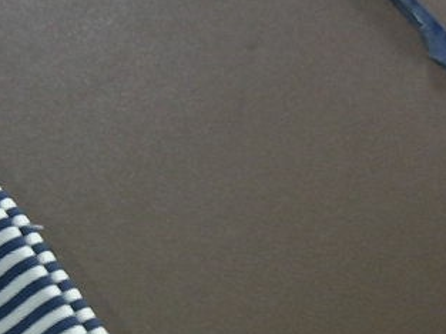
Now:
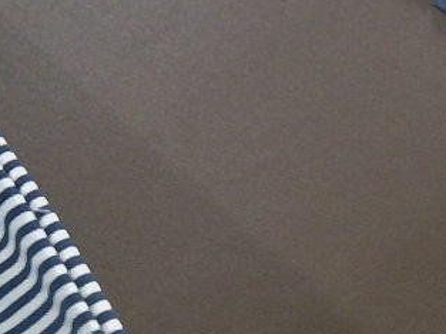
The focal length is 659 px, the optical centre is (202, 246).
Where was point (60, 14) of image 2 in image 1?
out of view
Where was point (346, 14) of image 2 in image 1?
[328, 67]
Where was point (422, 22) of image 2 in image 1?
[418, 77]
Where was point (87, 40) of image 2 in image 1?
[12, 90]
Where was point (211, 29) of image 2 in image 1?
[165, 80]
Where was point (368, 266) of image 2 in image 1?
out of view
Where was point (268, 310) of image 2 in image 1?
out of view
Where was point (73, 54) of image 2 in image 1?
out of view
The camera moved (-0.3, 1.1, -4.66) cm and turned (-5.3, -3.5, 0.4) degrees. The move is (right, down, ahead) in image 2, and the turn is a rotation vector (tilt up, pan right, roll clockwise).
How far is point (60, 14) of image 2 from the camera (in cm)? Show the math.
Same point in image 1: out of view, so can't triangulate
Depth ≈ 24.0 cm
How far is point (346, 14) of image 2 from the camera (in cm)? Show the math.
Same point in image 1: (328, 67)
Lens distortion: small
Corrected for the turn = (328, 67) rotated by (5.3, 3.5, -0.4) degrees = (373, -4)
Parallax in x = 373 − 346 = 27 px
Pixels from centre = 373 − 202 = 171 px
Depth = (focal length × move right − pixels from centre × move ahead) ÷ parallax = (659 × (-0.3) − 171 × (-4.66)) ÷ 27 = (-197.7 − (-796.86)) ÷ 27 = 599.16 ÷ 27 = 22.2 cm
